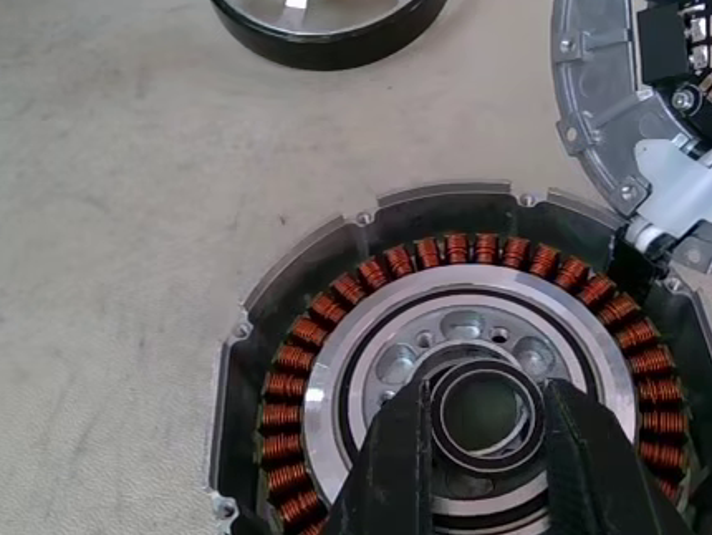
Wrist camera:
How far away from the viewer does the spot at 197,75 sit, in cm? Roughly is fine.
about 21 cm

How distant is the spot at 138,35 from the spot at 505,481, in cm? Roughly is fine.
about 20 cm

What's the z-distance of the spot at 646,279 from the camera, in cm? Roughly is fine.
about 12 cm

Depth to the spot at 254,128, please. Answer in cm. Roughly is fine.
about 19 cm

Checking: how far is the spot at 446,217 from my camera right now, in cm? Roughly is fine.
about 14 cm

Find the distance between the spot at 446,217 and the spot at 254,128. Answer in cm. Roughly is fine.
about 8 cm

